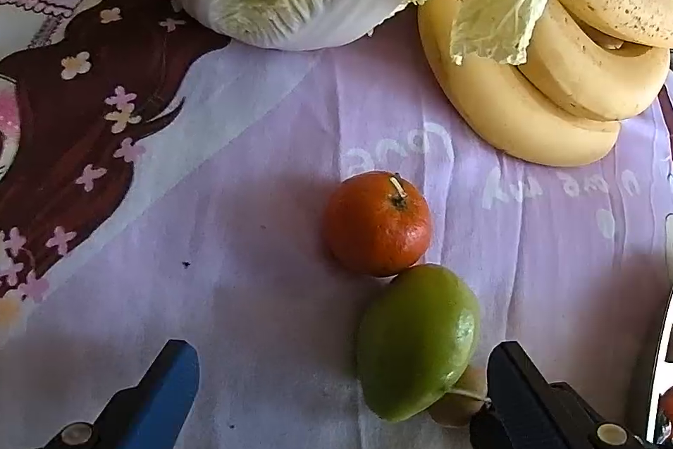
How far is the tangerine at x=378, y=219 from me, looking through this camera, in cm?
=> It's about 13.8 cm away.
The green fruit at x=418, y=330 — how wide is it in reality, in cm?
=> I'd put it at 4.9 cm.
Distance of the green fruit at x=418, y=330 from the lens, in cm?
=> Around 12.9 cm.
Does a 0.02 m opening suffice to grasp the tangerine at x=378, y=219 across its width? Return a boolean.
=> False
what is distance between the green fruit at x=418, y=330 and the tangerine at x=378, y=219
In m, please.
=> Close to 0.037 m.
